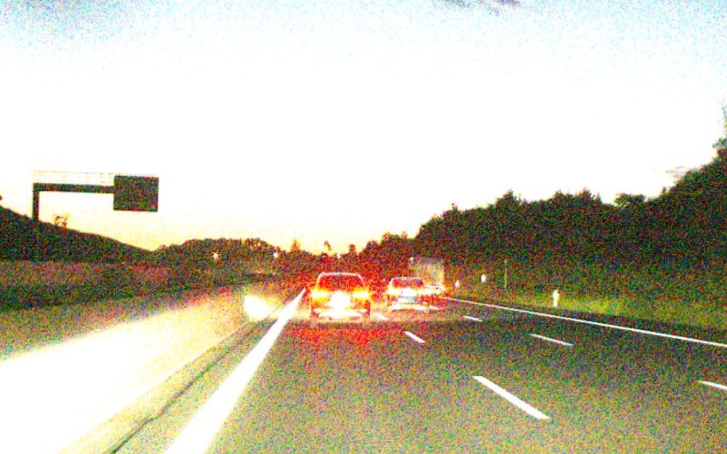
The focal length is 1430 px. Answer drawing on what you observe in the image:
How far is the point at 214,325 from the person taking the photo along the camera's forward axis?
33.1 metres

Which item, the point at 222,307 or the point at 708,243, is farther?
the point at 708,243

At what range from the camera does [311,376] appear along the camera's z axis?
2188 centimetres

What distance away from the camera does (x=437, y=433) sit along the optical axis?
1403 cm

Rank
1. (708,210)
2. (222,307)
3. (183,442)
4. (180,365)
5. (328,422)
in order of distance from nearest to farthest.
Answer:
(183,442), (328,422), (180,365), (222,307), (708,210)

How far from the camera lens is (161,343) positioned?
21.9 metres

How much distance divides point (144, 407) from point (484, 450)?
523 centimetres

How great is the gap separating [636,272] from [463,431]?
64.8 meters

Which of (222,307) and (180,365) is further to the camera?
(222,307)

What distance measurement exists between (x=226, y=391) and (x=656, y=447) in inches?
286

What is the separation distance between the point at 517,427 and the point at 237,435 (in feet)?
9.97

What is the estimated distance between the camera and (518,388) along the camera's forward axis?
19484 mm

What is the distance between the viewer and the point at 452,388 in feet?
63.9

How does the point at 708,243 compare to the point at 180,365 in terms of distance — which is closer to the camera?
the point at 180,365

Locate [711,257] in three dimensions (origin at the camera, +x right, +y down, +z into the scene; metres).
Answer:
(16.55, 1.41, 68.11)

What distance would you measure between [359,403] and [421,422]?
7.40 ft

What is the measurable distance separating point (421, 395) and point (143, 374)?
144 inches

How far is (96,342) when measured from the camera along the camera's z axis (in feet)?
51.5

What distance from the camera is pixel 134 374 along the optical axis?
1806 cm

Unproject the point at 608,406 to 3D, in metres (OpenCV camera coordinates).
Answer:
(2.94, 2.06, 17.10)

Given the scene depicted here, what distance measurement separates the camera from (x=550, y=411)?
1639 cm

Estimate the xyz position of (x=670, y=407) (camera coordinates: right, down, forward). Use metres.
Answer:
(3.69, 2.07, 17.15)

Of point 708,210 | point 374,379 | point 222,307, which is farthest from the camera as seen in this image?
point 708,210
